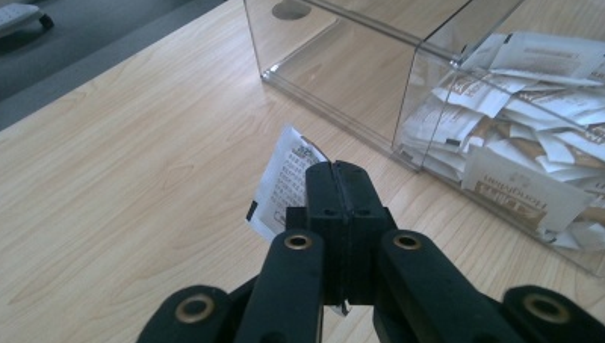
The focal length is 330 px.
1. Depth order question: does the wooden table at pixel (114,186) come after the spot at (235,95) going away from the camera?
no
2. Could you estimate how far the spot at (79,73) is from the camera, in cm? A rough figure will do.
133 cm
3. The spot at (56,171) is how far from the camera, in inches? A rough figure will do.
11 in
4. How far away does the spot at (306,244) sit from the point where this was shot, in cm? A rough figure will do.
7 cm
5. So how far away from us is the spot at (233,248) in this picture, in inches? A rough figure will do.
9 in
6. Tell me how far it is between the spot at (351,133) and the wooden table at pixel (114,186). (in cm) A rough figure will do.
21 cm
